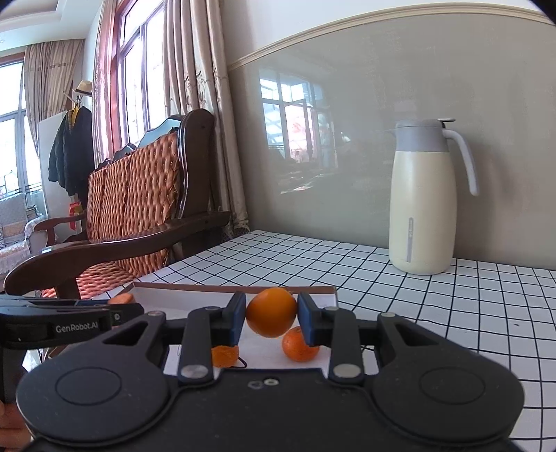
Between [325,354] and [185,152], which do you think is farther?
[185,152]

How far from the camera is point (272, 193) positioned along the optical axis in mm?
781

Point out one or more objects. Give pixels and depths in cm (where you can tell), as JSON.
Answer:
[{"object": "small orange fruit", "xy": [299, 344]}, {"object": "checked tabletop", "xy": [452, 306], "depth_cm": 30.9}]

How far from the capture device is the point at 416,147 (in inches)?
14.44

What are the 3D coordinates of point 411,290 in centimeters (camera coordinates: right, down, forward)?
(22.7, 8.8, 37.6)

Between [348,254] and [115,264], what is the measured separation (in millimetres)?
1132

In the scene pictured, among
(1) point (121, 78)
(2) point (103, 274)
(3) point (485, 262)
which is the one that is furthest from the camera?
(1) point (121, 78)

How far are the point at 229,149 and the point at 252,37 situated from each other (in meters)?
0.406

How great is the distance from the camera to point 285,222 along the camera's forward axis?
2.556 feet

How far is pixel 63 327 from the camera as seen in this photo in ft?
0.347

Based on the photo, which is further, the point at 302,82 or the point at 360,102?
the point at 302,82

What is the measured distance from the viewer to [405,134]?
1.242 feet

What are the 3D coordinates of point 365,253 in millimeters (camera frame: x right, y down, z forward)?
(200, 37, 538)

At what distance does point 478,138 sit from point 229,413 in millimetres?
591

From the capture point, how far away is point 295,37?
1.857 feet

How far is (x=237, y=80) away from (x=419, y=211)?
27.36 inches

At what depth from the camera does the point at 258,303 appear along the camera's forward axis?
13.7 cm

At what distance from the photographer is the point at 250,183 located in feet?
2.731
